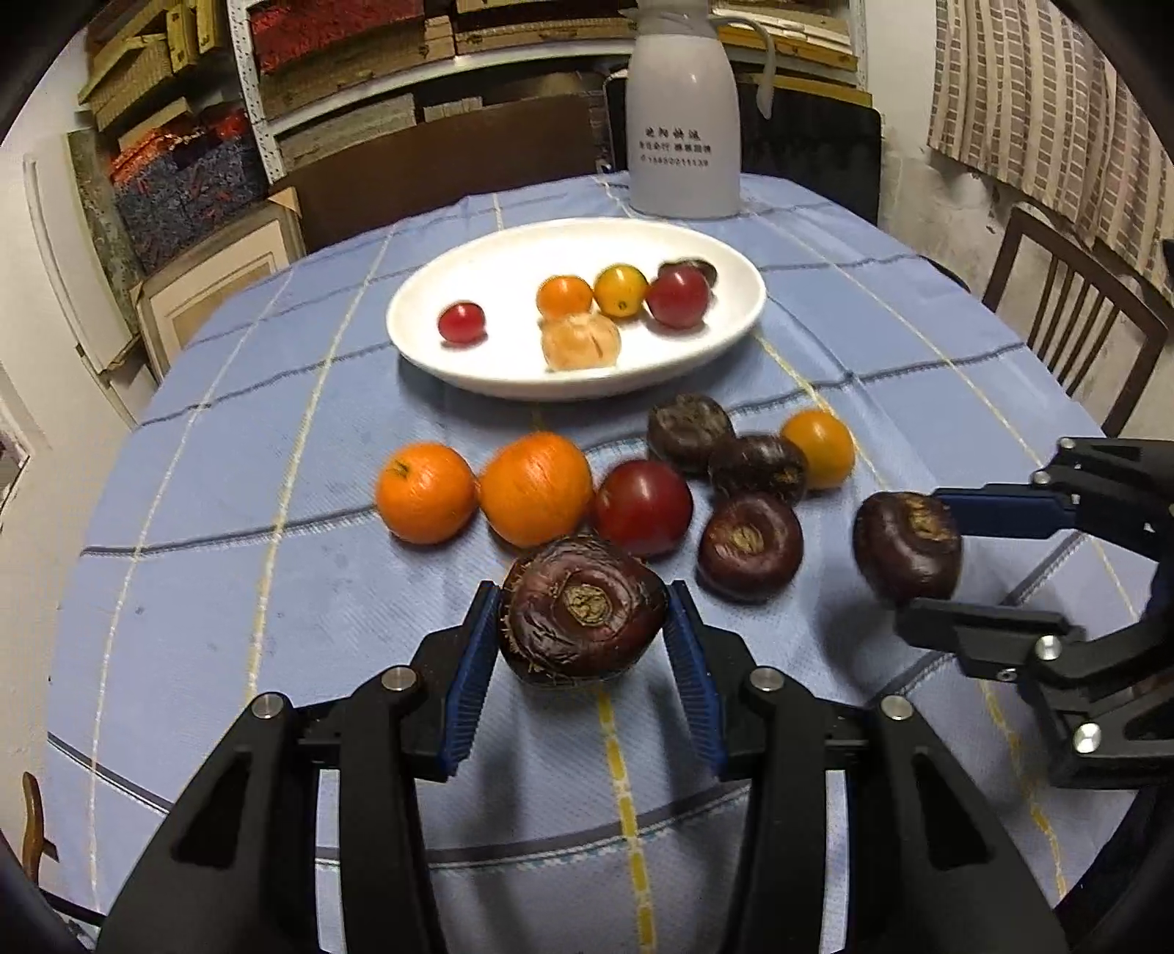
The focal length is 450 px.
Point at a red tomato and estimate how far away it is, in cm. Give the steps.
Pixel: (644, 508)
Edge pixels: (602, 481), (686, 532)
Span in pixels = √((686 - 602)² + (532 - 481)²) = 98 px
Actual span ≈ 3.7 cm
Distance = focal length · actual span / span in pixels = 450 · 3.7 / 98 = 17.0 cm
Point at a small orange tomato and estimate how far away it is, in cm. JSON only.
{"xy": [820, 448], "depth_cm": 17.3}
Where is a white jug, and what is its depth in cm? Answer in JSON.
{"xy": [684, 118], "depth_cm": 35.6}
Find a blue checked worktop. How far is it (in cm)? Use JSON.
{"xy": [221, 624], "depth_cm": 16.9}
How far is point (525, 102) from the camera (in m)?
0.858
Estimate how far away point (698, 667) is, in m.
0.083
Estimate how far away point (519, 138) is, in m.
0.926
